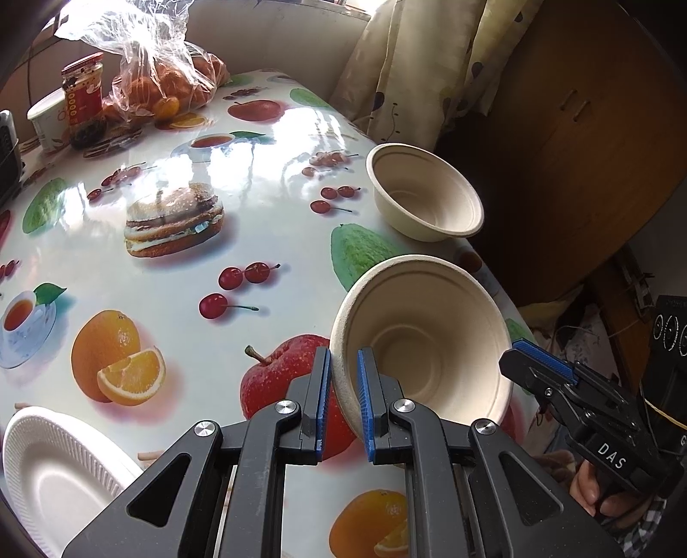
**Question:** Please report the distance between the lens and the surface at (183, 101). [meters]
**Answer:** 0.254 meters.

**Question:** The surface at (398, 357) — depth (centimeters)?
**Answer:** 18.2 centimeters.

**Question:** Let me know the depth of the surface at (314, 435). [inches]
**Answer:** 2.8 inches.

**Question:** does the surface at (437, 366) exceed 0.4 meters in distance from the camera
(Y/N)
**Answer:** N.

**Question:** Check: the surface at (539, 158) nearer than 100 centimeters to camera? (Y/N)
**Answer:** Y.

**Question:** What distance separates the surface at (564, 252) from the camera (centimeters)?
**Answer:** 61.3 centimeters.

